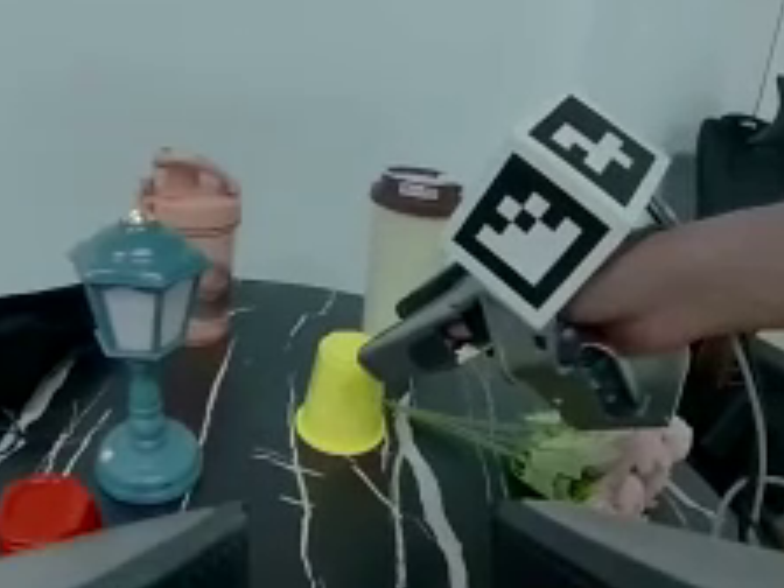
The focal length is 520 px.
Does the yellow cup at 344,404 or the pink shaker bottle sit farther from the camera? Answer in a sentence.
From the camera's viewpoint, the farther of the yellow cup at 344,404 and the pink shaker bottle is the pink shaker bottle.

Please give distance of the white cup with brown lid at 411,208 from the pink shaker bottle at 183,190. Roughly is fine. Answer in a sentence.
distance from the white cup with brown lid at 411,208 to the pink shaker bottle at 183,190 is roughly 0.21 meters

